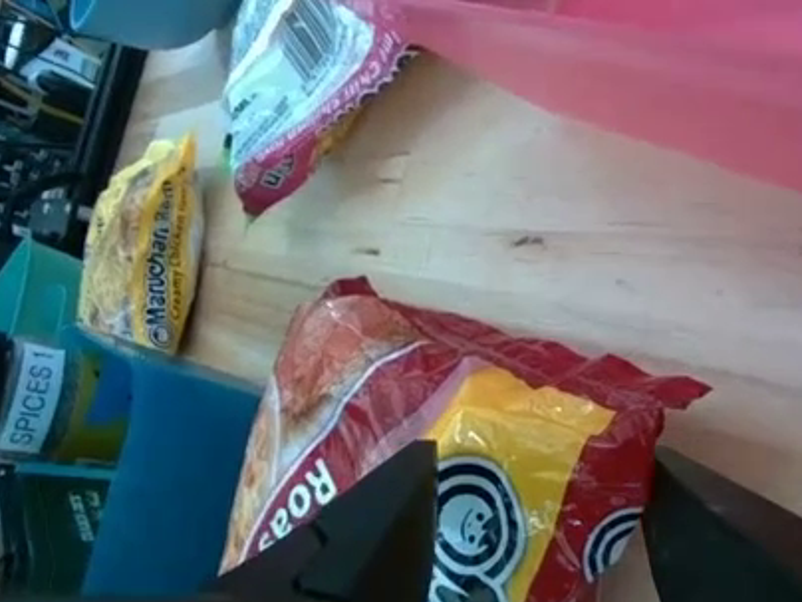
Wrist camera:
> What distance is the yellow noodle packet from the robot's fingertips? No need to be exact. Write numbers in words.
Twenty-nine centimetres.
